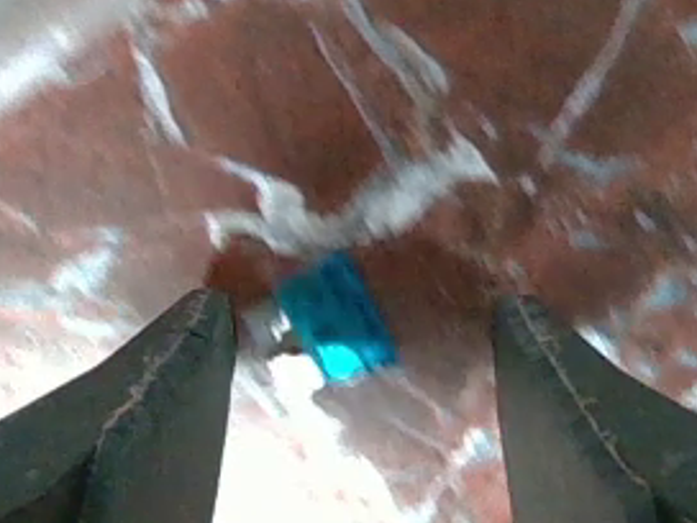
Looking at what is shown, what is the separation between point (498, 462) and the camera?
0.162 m

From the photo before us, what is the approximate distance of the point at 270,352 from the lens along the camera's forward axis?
15.6cm

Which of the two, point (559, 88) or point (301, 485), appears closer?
point (559, 88)

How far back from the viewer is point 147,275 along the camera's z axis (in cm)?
15.2

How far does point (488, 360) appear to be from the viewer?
0.156 meters

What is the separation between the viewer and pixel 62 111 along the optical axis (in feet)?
0.470

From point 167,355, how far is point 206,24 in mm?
49

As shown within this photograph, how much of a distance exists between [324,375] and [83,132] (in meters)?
0.051

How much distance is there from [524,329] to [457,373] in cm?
3.0

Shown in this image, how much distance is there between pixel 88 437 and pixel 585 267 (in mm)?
86

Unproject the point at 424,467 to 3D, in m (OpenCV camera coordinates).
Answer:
(0.012, 0.033, 0.163)

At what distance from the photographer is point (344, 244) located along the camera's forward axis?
150 millimetres

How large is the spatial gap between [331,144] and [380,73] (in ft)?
0.041

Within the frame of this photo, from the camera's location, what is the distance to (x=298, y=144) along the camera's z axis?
0.145m

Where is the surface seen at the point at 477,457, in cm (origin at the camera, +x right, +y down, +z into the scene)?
(2.1, 3.1, 16.2)

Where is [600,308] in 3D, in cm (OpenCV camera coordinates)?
(3.8, 0.7, 15.3)

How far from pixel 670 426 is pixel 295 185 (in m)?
0.071

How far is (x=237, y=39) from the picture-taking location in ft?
0.458

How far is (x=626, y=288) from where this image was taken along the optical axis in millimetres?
152
